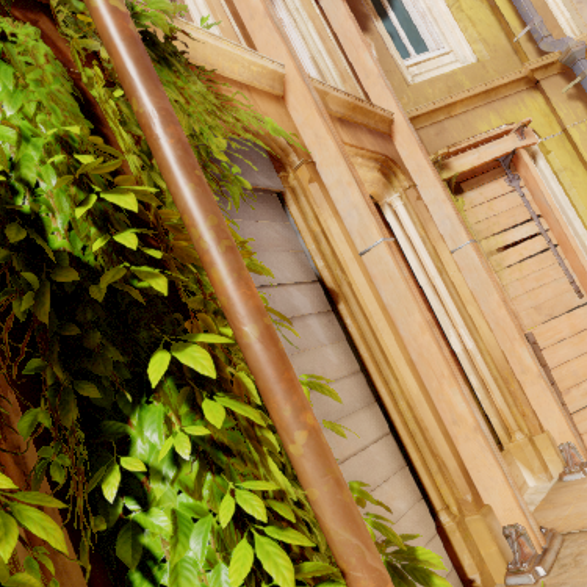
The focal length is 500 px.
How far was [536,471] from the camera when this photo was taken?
5425mm

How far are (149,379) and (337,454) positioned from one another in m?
1.86

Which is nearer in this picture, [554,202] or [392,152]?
[392,152]

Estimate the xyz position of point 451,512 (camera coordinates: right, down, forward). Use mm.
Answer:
(1240, 1737, 3821)

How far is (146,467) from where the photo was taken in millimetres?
1769

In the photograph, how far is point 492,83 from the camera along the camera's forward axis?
7080 millimetres

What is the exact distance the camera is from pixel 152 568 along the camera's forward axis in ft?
5.50

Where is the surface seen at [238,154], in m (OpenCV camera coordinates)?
(-0.45, -1.07, 4.18)

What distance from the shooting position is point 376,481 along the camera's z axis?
11.5 ft

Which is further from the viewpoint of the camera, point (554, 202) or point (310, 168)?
point (554, 202)

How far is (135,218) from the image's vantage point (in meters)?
2.42

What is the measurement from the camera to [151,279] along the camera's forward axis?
1.86m

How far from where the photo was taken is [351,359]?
13.3 feet

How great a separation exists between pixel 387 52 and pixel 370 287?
4449 millimetres

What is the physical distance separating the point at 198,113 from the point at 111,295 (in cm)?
199

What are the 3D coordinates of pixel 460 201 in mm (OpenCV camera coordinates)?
(2106, -1108, 6825)

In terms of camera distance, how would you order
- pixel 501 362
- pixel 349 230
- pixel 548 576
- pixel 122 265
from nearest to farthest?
1. pixel 122 265
2. pixel 548 576
3. pixel 349 230
4. pixel 501 362

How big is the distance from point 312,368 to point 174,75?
2.20 m

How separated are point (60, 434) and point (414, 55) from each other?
7.78 meters

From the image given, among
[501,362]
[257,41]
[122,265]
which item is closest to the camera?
[122,265]

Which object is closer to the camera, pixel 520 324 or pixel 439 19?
pixel 520 324

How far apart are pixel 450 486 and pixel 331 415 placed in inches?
48.9

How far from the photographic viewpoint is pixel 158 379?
174 centimetres
